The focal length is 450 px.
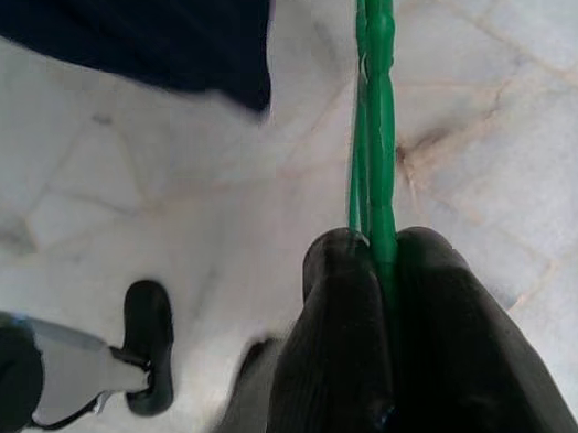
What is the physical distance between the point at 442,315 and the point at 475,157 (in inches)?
24.02

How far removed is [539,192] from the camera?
602 mm

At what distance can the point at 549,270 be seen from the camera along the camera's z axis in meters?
0.593

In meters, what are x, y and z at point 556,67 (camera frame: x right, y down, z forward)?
(0.380, -0.212, 0.614)

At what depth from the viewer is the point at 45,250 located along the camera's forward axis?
2.248 ft

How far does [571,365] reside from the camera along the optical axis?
58.3 cm

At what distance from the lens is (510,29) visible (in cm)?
62.6

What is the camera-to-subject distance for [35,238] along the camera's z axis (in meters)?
0.689

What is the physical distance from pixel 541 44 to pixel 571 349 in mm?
432

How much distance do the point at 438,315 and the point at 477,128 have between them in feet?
2.040

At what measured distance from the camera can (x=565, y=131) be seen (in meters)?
0.605

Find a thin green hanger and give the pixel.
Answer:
[376,132]

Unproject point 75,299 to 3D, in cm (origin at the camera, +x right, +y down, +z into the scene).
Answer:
(-31.9, 12.5, 67.5)

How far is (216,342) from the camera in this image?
2.118ft

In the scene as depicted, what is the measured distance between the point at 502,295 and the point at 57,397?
1.780 feet

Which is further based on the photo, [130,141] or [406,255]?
[130,141]

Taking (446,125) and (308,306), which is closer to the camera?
(308,306)

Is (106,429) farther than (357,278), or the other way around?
(106,429)
